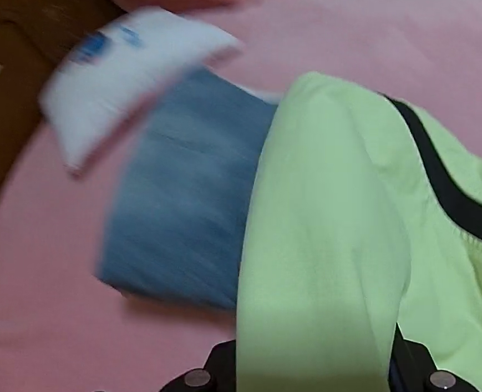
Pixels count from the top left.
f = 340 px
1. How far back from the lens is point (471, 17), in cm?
50.4 cm
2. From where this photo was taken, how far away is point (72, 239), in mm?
540 mm
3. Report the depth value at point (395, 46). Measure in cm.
51.6 cm
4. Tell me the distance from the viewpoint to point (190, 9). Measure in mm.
874 mm
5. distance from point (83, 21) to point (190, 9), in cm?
34.6 cm
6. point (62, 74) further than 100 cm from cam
no
